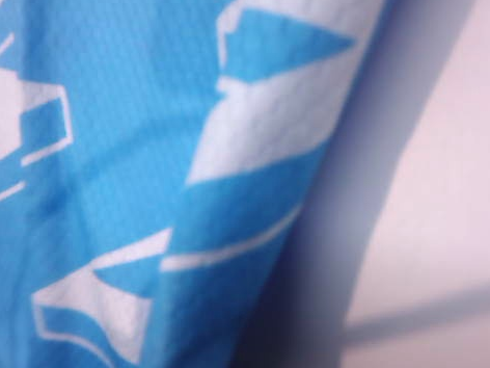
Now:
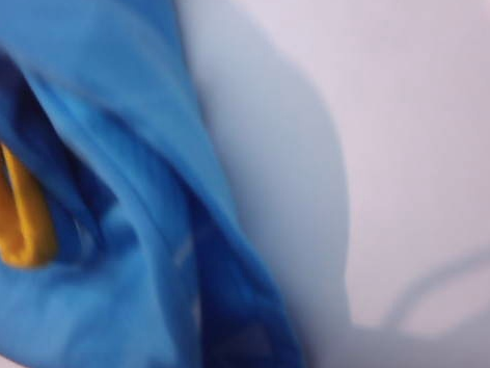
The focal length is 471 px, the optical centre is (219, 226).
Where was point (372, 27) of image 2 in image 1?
out of view
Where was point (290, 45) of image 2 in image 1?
out of view
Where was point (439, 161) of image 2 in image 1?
out of view
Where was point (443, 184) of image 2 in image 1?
out of view
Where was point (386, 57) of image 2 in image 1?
out of view
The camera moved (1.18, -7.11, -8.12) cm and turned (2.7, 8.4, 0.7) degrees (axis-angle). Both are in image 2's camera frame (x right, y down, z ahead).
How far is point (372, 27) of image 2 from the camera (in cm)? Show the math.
In image 1: out of view, so can't triangulate
Depth by eye ≈ 11.5 cm
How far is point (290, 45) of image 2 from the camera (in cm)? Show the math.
In image 1: out of view, so can't triangulate
Depth by eye ≈ 12.6 cm
